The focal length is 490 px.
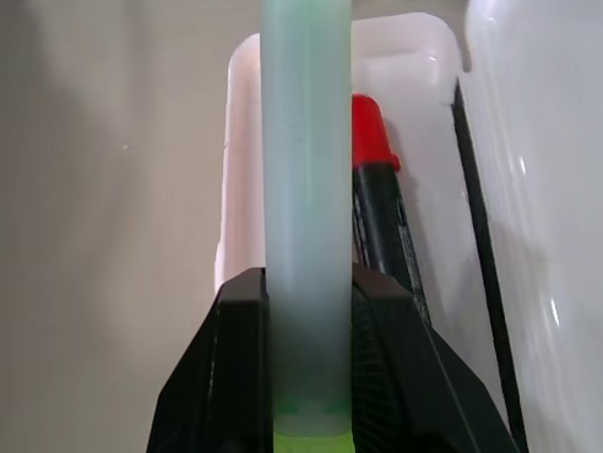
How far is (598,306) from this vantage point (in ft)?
0.42

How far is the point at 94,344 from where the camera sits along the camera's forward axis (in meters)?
0.16

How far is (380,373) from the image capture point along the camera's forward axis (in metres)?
0.07

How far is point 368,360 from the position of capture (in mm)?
72

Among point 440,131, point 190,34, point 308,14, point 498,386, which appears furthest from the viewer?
point 190,34

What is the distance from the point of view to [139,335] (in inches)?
6.45

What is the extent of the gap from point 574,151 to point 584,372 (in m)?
0.06

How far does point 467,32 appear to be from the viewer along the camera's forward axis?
18.1cm

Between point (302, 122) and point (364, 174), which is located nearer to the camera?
point (302, 122)

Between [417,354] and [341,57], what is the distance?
0.157 ft

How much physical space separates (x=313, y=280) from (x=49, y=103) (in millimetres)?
181

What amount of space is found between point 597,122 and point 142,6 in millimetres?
188

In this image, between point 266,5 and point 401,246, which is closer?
point 266,5

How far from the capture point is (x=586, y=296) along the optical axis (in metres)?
0.13

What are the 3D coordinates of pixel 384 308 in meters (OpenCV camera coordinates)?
(0.013, 0.013, 0.075)

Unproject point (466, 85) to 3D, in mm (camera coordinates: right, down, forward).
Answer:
(58, -50, 176)

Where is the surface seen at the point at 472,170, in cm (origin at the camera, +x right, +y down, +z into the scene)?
(5.8, -1.9, 16.9)

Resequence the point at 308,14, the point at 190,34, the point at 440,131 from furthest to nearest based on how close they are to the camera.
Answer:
the point at 190,34, the point at 440,131, the point at 308,14

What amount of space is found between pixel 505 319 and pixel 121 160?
0.493ft

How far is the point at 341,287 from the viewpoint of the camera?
0.08 metres

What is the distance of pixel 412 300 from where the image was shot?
0.08 metres

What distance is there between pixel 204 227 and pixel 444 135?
9.1 cm

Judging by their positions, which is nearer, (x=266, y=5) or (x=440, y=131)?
(x=266, y=5)
